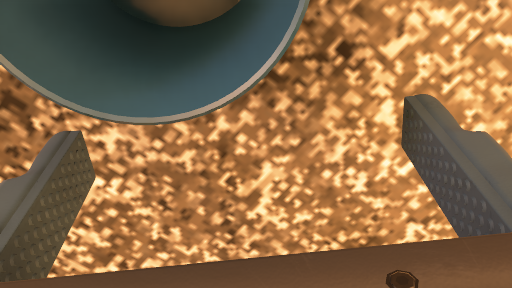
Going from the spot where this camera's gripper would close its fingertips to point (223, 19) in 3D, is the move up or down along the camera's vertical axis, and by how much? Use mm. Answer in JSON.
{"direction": "up", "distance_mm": 40}

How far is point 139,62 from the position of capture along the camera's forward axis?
5.30 inches

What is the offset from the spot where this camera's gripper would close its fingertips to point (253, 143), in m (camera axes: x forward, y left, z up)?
(0.035, -0.003, -0.002)

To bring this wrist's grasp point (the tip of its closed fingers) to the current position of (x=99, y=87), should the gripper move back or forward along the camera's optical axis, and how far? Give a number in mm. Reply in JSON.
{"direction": "back", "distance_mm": 48}

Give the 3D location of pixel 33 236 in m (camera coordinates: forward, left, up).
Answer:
(0.121, 0.058, -0.024)

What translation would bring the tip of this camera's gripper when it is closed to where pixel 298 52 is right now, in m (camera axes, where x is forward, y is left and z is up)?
(0.016, -0.020, 0.033)

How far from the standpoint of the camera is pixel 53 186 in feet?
0.440

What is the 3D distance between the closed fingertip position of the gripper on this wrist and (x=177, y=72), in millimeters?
42

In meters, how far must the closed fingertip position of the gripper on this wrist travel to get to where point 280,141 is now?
0.038

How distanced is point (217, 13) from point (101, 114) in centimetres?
7.1

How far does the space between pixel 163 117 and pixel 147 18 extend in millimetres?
68

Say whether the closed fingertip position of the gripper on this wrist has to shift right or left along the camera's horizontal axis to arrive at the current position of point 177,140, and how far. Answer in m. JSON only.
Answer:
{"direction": "left", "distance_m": 0.029}

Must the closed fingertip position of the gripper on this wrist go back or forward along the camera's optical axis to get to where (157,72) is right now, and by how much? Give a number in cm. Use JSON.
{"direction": "back", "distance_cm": 3.3}

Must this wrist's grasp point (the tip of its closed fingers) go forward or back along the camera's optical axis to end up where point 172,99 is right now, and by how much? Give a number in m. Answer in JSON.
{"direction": "back", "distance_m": 0.048}

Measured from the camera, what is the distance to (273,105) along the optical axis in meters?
0.191

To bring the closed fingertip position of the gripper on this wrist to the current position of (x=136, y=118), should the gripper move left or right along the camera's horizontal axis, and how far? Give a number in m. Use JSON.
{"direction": "left", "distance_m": 0.024}

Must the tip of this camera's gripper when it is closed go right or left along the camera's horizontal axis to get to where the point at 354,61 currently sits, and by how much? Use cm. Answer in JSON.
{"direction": "right", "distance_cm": 4.3}

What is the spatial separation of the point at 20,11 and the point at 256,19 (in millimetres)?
60

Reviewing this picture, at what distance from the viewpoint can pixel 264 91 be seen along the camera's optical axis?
0.615 ft

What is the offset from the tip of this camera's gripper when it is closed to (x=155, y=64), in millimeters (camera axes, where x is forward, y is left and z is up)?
(-29, 25, 21)
